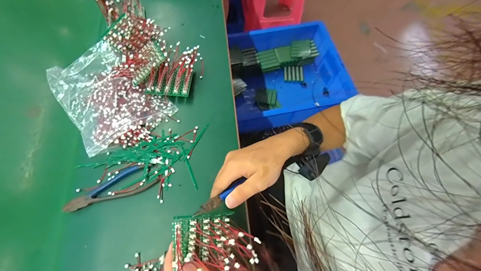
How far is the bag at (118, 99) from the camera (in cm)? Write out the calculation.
Opposite edges: (94, 44), (147, 137)
Physical size ≈ 21.5 cm
Apparent size = √((147 - 94)² + (137 - 44)²) = 107 px
Focal length ≈ 210 px
Distance from the camera = focal length × physical size / apparent size = 210 × 21.5 / 107 = 42.2 cm
